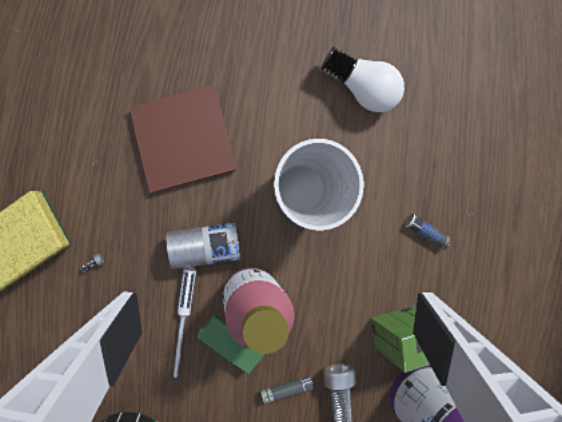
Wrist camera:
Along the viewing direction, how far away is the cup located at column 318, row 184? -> 411 mm
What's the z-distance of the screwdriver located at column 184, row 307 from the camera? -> 386 mm
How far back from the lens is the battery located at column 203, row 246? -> 367 mm
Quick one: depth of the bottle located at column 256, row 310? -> 281 mm
